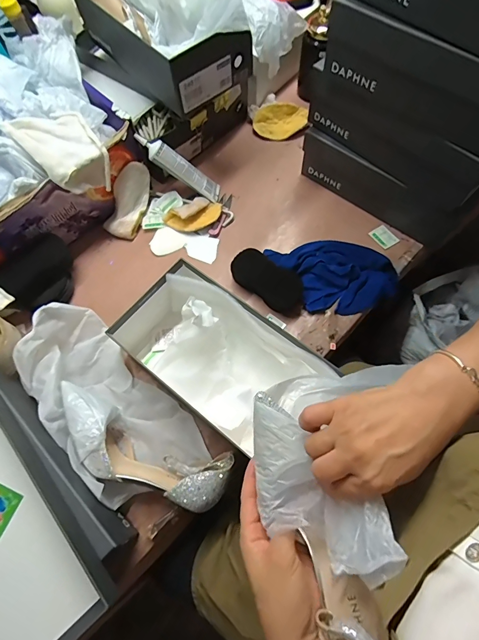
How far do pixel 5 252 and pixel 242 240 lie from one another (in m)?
0.388

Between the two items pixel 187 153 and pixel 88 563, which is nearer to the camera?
pixel 88 563

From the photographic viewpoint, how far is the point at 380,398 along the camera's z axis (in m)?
0.294

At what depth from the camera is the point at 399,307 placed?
0.724 meters

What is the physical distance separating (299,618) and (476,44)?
1.899ft

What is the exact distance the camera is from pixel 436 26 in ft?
1.266

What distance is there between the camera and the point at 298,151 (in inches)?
28.16

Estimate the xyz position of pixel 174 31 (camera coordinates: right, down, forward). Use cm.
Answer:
(-10.7, -47.0, 58.2)

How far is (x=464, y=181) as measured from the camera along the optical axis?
492mm

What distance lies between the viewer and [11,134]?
1.735ft

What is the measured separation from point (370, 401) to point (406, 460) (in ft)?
0.162

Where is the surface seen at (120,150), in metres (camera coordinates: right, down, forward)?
(-0.198, -0.282, 0.595)

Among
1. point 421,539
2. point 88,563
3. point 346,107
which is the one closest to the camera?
point 421,539

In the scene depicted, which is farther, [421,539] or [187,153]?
[187,153]

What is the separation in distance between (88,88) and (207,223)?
0.976 ft

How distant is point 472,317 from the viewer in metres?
0.708

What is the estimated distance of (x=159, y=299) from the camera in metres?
0.547

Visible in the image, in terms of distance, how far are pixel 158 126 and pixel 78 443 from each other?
0.579m

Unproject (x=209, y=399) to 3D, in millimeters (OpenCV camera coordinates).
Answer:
(-43, 117, 524)

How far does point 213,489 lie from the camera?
17.50 inches

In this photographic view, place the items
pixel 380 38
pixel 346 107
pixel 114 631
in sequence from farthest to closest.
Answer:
pixel 114 631
pixel 346 107
pixel 380 38

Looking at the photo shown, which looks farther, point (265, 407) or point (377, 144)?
point (377, 144)

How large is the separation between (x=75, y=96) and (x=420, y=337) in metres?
0.741
